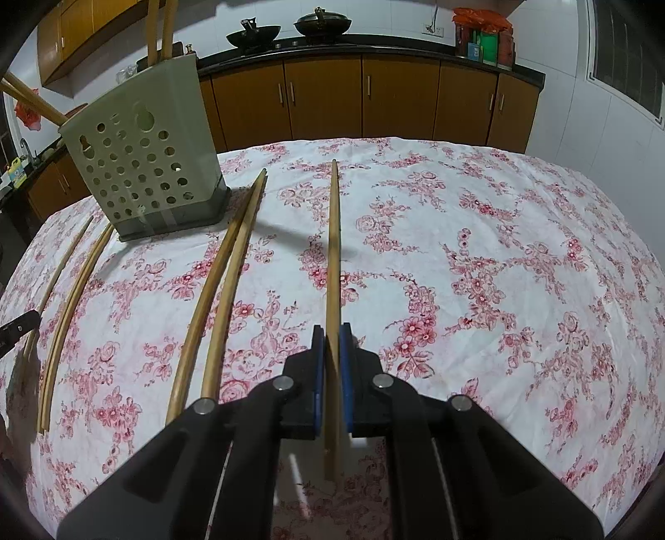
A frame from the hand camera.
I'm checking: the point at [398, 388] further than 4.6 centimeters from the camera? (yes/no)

Yes.

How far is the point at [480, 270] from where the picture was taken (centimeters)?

15.7 centimeters.

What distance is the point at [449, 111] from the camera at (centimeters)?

110.3 centimeters.

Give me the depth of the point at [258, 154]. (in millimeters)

288 millimeters.

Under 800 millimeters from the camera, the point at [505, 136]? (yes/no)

No.

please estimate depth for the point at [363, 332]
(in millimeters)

134 millimeters.

